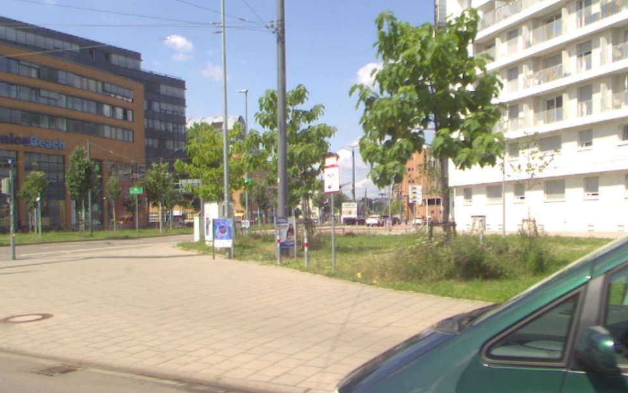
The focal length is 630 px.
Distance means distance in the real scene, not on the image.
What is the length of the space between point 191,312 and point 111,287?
155 inches

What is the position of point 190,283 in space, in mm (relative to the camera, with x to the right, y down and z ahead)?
(-2600, 1770, 13362)

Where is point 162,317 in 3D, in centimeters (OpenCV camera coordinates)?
(-230, 176, 957)

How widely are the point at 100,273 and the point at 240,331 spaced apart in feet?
30.4

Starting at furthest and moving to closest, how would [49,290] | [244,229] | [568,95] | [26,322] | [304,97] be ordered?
[568,95], [244,229], [304,97], [49,290], [26,322]

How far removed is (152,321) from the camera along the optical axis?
9.20 metres

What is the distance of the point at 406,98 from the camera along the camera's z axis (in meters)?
13.5

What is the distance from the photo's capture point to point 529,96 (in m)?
46.3

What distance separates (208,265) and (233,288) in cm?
559

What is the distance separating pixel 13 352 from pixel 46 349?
0.48 m

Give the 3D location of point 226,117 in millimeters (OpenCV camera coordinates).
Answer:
(-2801, -2397, 20425)

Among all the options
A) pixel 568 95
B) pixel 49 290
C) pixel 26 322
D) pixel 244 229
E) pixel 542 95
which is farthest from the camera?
pixel 542 95

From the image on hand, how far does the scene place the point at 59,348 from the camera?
772cm

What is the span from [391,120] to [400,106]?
26.3 inches

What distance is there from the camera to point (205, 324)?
8.84 m

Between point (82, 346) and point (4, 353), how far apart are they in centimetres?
98

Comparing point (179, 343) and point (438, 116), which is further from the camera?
point (438, 116)

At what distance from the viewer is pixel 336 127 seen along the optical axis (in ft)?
74.8

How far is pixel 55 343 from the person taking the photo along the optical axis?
8.02m

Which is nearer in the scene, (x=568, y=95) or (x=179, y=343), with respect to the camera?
(x=179, y=343)

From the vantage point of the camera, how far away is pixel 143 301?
11.1m

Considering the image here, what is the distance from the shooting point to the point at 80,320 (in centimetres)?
944

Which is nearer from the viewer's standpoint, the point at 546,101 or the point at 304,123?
the point at 304,123
